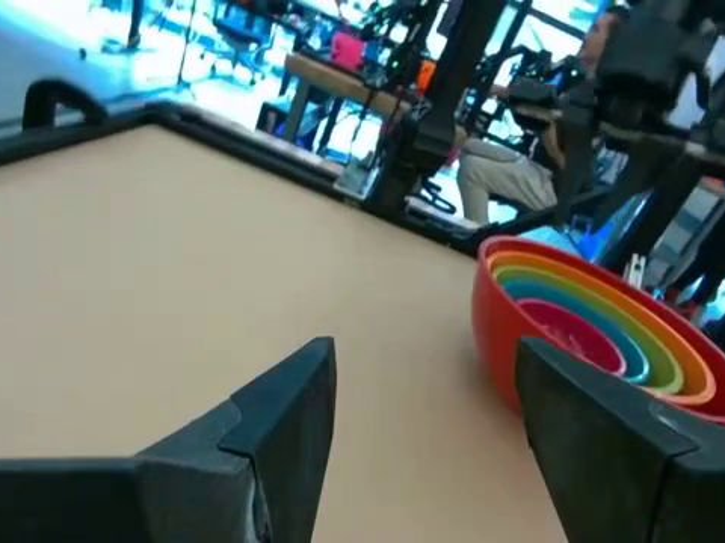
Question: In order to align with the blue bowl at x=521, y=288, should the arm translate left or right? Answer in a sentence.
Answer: To center on the blue bowl at x=521, y=288, the arm must translate right.

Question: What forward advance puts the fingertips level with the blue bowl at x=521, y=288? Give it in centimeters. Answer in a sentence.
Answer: Looking down the gripper's axis, the fingertips are behind the blue bowl at x=521, y=288 by 37.1 centimeters.

